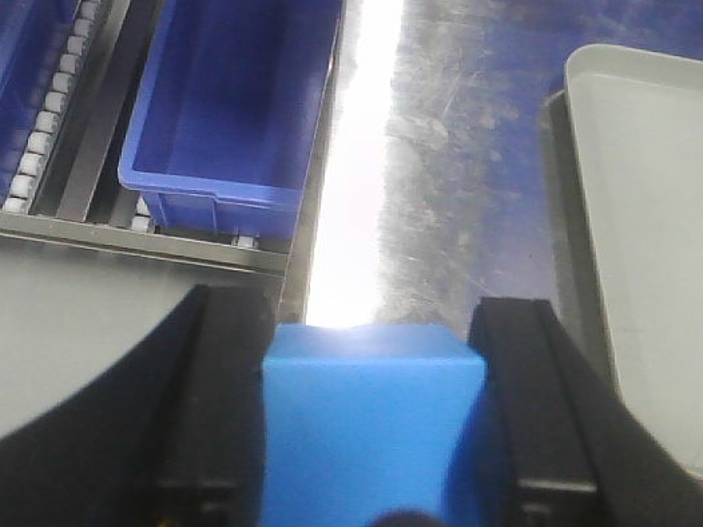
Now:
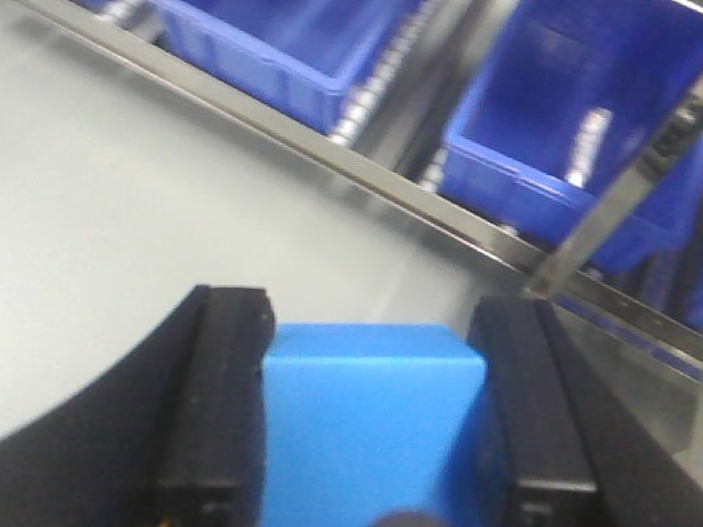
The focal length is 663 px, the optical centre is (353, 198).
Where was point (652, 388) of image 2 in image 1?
hidden
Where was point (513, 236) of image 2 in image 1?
[253, 249]
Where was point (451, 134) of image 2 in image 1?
[120, 172]
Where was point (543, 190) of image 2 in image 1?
[249, 202]
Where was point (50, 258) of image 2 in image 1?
out of view
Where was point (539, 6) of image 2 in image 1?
out of view
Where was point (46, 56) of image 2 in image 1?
out of view
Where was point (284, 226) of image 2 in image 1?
[2, 313]
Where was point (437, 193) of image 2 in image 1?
[153, 231]
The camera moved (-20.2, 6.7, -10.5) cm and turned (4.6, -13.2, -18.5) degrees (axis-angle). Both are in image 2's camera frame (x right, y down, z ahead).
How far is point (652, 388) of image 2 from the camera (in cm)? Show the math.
Match in image 1: hidden, so can't triangulate
Estimated depth ~ 101.2 cm
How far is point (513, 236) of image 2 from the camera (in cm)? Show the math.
Match in image 1: (253, 249)
Lens distortion: small
Corrected for the turn = (253, 249) rotated by (-4.6, 13.2, 18.5) degrees = (384, 292)
Disparity in x = 384 - 513 = -129 px
Pixels from centre = 384 - 353 = 31 px
Depth = (focal length * move right - pixels from centre * move ahead) / disparity = (663 * (-20.2) - 31 * (-10.5)) / (-129) = (-13392.6 - (-325.5)) / (-129) = -13067.1 / (-129) = 101.3 cm
